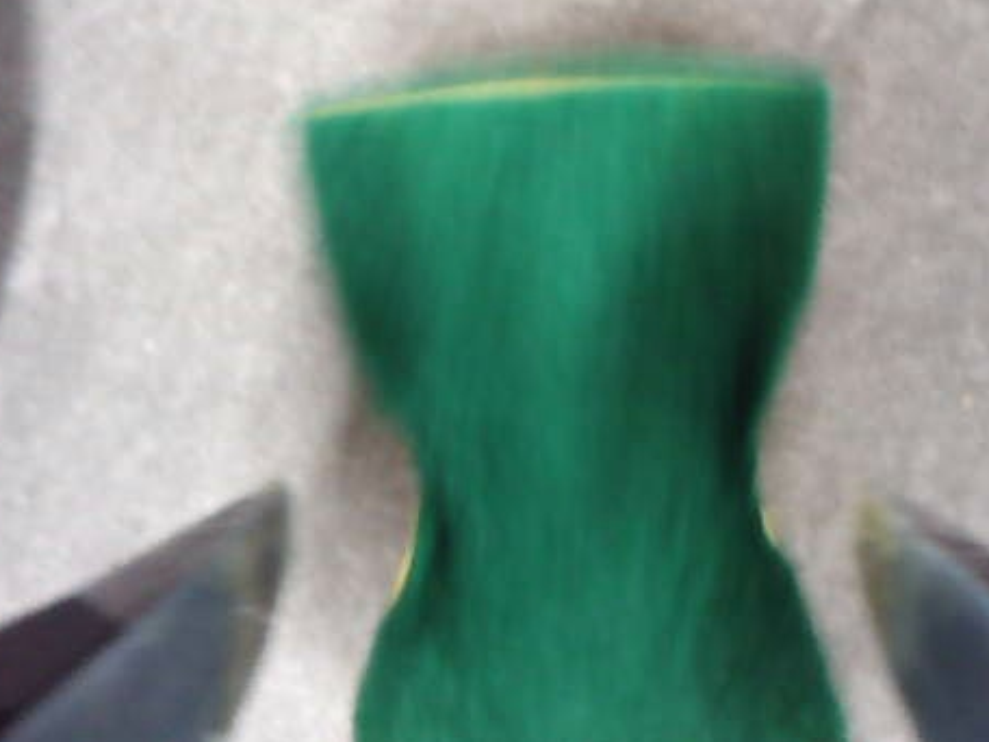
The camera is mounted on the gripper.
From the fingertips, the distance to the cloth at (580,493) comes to 0.016 metres.
